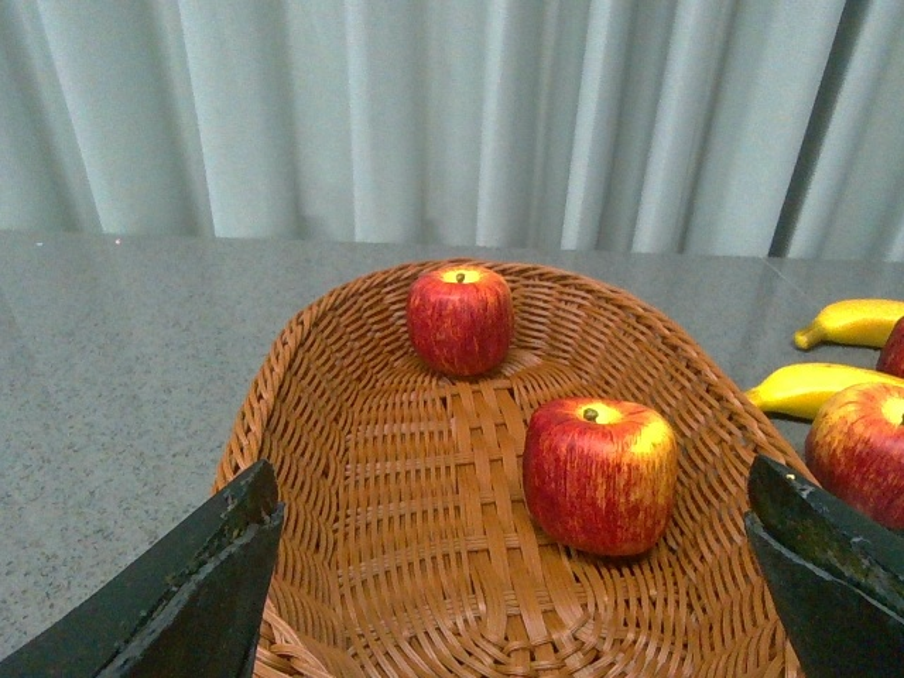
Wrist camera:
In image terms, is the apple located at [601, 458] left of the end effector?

Nope

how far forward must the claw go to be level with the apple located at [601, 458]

Approximately 95 millimeters

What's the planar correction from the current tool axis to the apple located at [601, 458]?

Right: 50 millimeters, down: 85 millimeters

